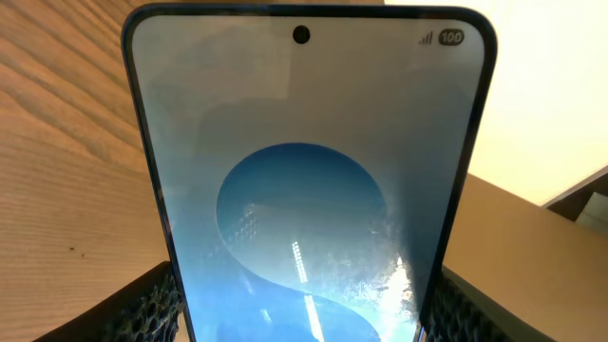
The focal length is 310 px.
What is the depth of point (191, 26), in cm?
6.0
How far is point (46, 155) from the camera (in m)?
0.207
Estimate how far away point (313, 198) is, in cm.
7.4
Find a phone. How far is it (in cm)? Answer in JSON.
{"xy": [309, 104], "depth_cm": 6.5}
